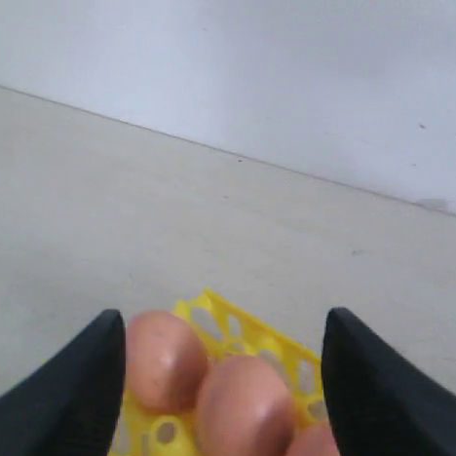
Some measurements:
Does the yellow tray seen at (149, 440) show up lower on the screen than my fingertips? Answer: Yes.
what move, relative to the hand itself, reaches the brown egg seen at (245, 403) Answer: 0.008 metres right, 0.068 metres down and 0.054 metres forward in the hand's frame.
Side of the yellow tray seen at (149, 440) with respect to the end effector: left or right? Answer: I'm going with left.
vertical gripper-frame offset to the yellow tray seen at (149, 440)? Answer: Roughly 0.101 metres down.
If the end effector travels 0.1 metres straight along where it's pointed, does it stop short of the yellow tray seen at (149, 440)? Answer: No.
